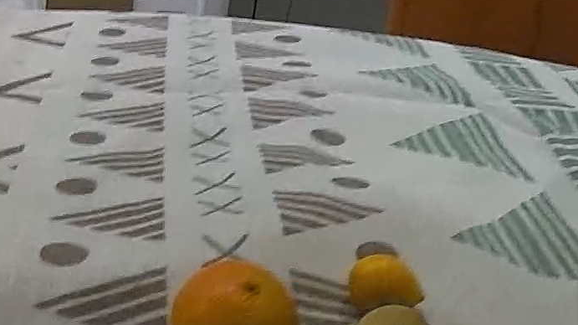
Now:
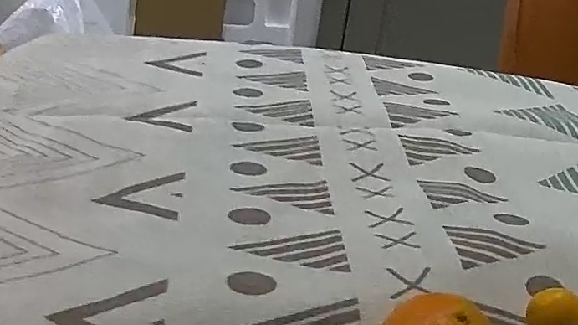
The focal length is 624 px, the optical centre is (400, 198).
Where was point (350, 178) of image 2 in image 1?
[188, 145]
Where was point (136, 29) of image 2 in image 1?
[48, 2]
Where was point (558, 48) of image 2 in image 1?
[450, 8]
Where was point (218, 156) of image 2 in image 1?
[61, 126]
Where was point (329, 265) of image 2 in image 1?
[145, 234]
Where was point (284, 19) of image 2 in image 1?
out of view
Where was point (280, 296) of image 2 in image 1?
[90, 266]
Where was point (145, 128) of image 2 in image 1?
out of view
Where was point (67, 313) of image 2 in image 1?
out of view
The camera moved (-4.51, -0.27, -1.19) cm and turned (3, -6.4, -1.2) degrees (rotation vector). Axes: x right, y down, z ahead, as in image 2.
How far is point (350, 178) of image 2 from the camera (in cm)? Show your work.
In image 1: (188, 145)
Lens distortion: too large to triangulate
Depth by eye ≈ 32.0 cm
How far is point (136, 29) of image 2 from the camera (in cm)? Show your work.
In image 1: (48, 2)
Lens distortion: too large to triangulate
Depth by eye ≈ 151.6 cm
